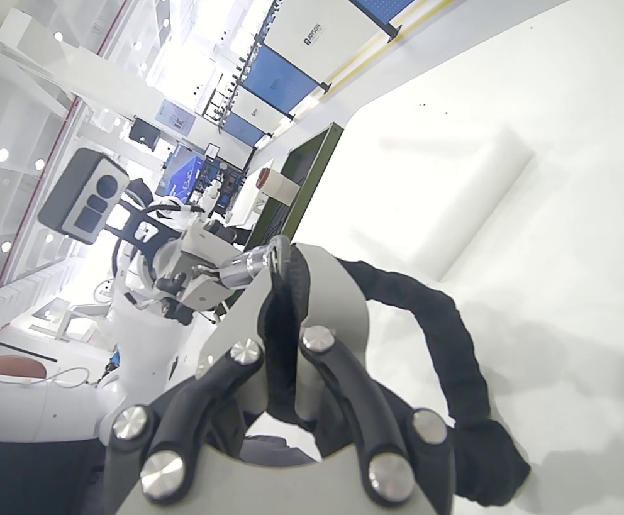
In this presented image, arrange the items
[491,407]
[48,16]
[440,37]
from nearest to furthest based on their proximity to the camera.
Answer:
[491,407]
[440,37]
[48,16]

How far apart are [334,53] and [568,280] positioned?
3.98 m

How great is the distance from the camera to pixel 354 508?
53 millimetres

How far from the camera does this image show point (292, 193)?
3.061ft

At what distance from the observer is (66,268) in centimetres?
572.1

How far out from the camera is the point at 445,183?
0.37 metres

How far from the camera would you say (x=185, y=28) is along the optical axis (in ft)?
19.75

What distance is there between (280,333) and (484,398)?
0.20 meters

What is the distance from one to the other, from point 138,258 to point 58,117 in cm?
704.1

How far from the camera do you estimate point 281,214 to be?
3.290 feet

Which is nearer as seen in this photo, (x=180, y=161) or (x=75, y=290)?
(x=180, y=161)

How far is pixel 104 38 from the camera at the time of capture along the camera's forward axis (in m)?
5.02

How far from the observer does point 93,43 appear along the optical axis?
487.9 centimetres

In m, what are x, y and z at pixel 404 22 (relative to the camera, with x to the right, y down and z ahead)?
(0.845, -2.143, 2.838)

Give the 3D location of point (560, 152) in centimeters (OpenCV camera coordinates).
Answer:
(22.6, -9.5, 28.8)

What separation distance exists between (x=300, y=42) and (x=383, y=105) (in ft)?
11.49

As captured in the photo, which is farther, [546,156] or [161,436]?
[546,156]

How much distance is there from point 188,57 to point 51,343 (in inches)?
247.28

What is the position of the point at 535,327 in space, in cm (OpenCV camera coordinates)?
(17.4, 5.5, 24.2)

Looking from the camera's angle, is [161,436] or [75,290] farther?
[75,290]

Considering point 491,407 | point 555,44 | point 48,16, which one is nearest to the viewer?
point 491,407

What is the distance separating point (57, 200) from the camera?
0.630ft

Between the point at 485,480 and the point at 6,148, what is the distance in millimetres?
6610
